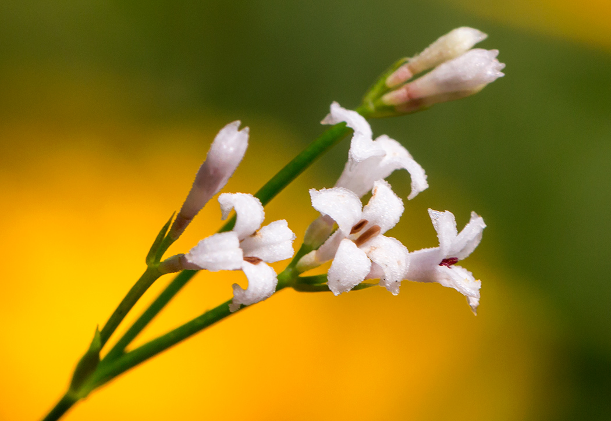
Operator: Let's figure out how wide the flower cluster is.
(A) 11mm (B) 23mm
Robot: (A) 11mm
